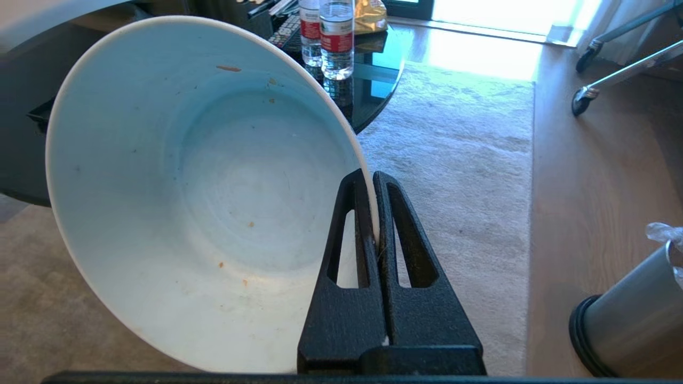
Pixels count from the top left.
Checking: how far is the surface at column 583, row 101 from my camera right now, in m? 1.270 m
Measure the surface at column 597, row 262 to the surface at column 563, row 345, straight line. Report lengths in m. 0.278 m
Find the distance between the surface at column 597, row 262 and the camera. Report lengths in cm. 90.7 cm
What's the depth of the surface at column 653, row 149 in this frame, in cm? 119.1 cm
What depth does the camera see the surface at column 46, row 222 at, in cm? 102.4 cm
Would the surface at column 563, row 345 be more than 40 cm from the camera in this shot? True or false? true
